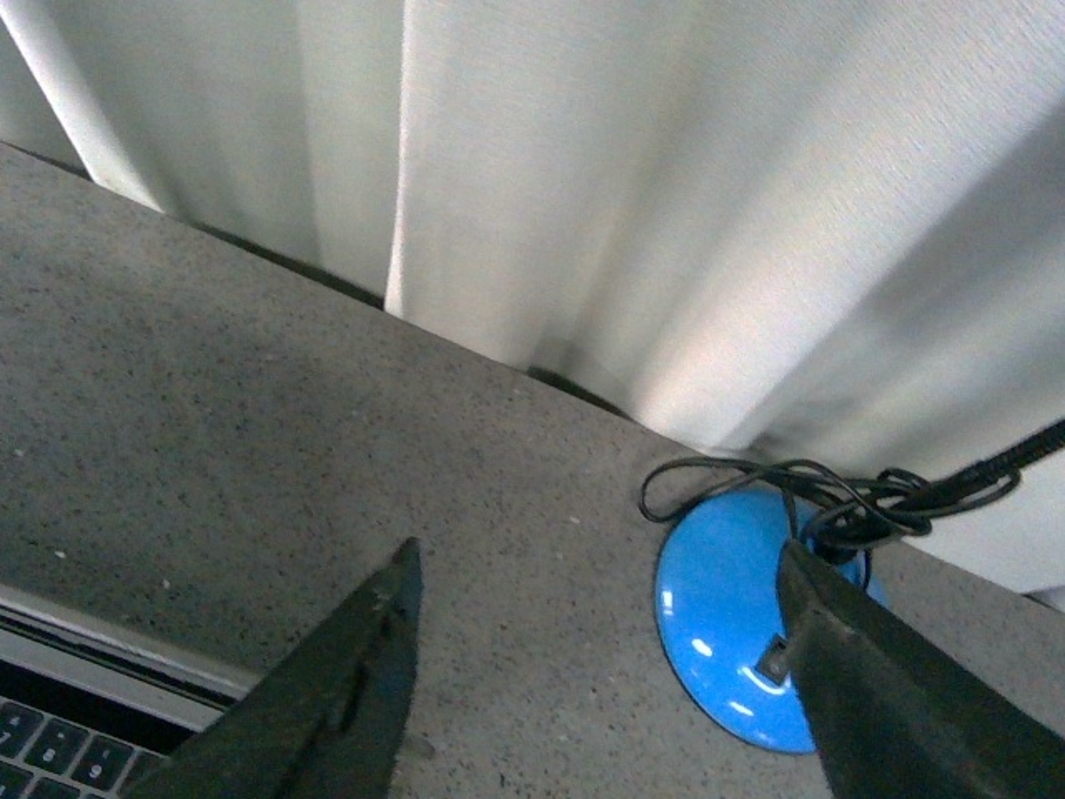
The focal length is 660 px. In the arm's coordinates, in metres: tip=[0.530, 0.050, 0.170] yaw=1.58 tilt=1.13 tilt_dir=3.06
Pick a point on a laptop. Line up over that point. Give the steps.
Laptop: pixel (67, 701)
Spot straight below the gripper: (442, 753)
Offset right in the picture ≈ -0.154 m
Offset up in the picture ≈ 0.011 m
Picture right, in the arm's axes = (cos(yaw), sin(yaw)) = (cos(1.58), sin(1.58)) = (-0.009, 1.000)
Picture up, in the arm's axes = (-sin(yaw), cos(yaw)) = (-1.000, -0.009)
Move = offset right · picture right + offset up · picture up = -0.154 · (-0.009, 1.000) + 0.011 · (-1.000, -0.009) = (-0.010, -0.154) m
Goal = tip + move = (0.530, 0.050) + (-0.010, -0.154) = (0.520, -0.104) m
Length of the move = √((-0.010)² + (-0.154)²) = 0.154 m
Lined up before the move (within 0.02 m)? 0.154 ≥ 0.02, so no
